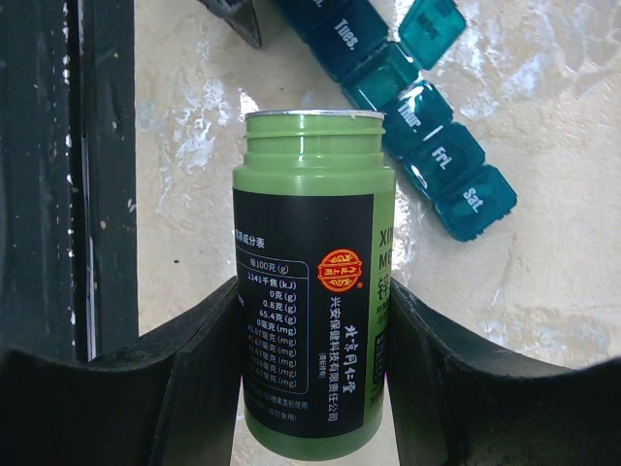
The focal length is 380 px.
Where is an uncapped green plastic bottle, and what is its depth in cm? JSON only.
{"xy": [310, 291], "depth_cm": 10.1}
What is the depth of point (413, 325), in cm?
9.8
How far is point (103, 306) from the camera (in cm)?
25.0
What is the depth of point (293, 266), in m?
0.100
